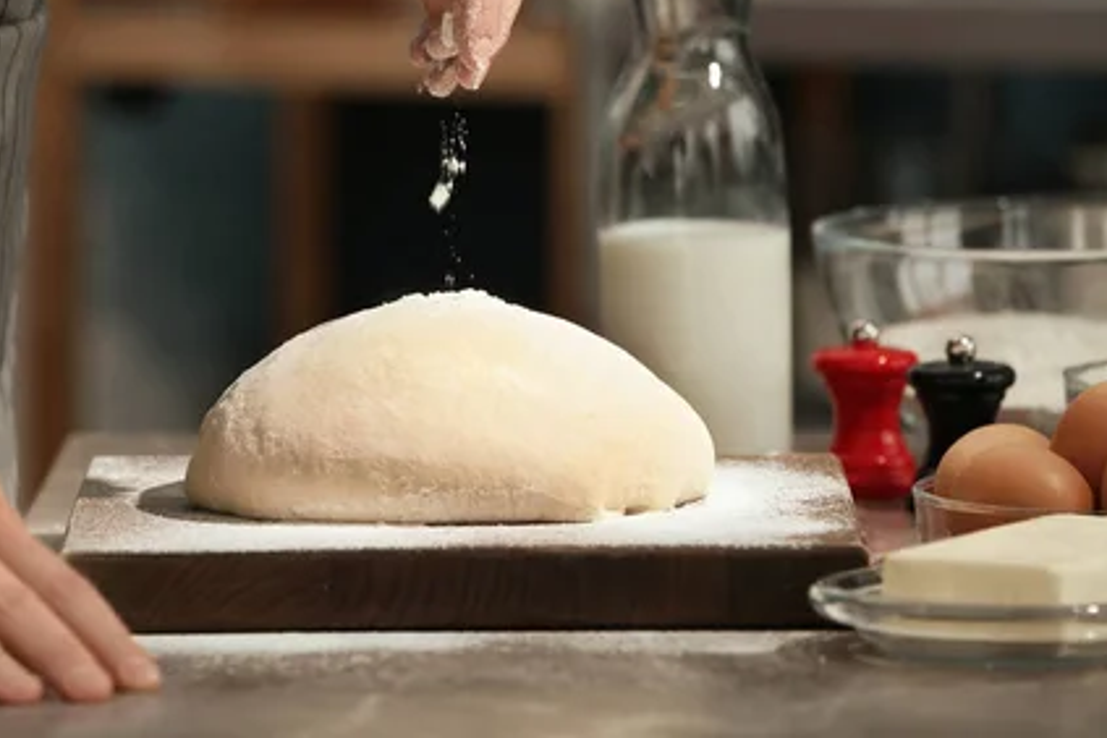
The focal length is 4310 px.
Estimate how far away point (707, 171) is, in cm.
206.6
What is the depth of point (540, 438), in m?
1.775
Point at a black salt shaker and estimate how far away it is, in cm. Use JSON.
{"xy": [959, 396], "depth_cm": 194.4}
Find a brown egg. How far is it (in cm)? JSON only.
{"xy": [1019, 485], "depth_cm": 180.1}
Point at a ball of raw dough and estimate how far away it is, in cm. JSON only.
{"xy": [448, 422], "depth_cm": 178.8}
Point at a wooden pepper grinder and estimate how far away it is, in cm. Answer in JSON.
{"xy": [870, 412], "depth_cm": 200.0}
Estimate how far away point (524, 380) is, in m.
1.817
